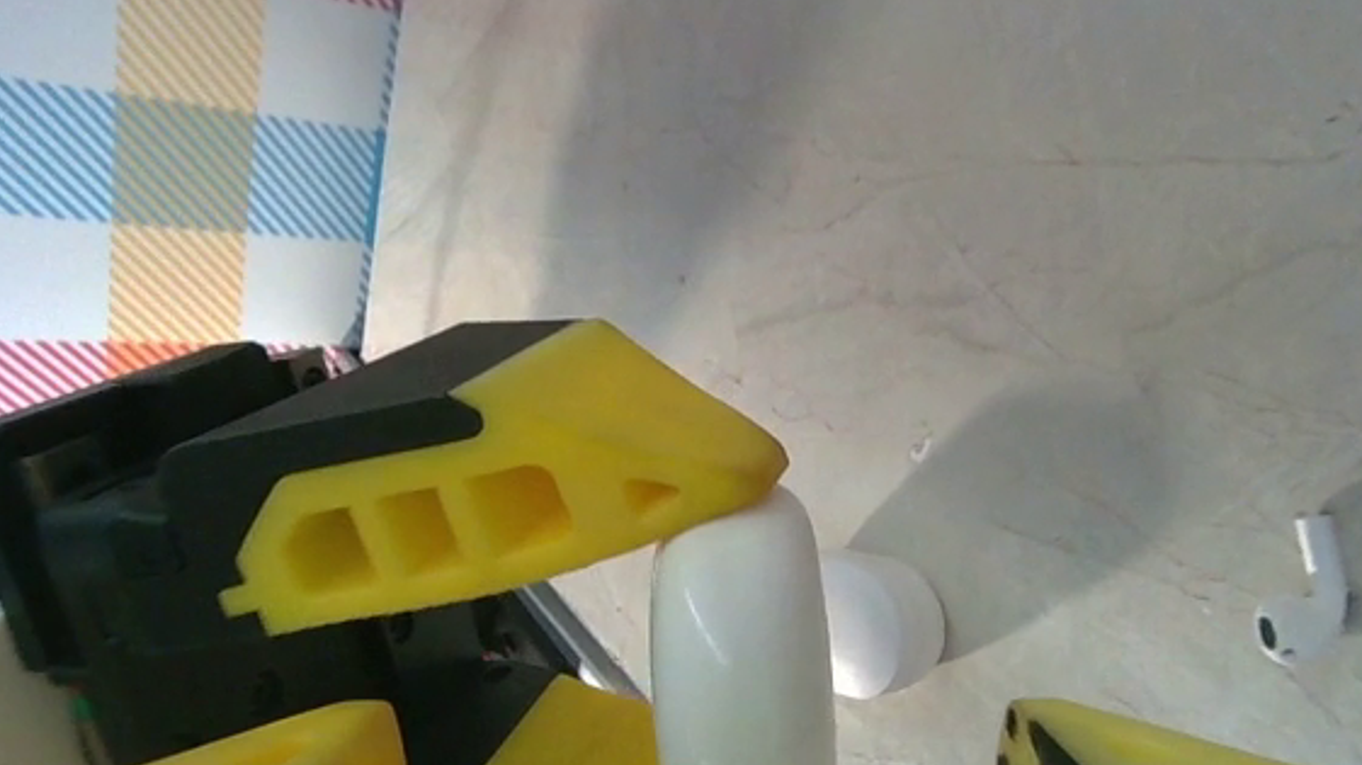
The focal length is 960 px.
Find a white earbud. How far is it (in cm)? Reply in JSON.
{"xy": [1295, 625], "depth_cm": 19.4}
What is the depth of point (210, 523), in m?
0.115
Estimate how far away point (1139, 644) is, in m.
0.233
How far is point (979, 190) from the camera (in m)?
0.270
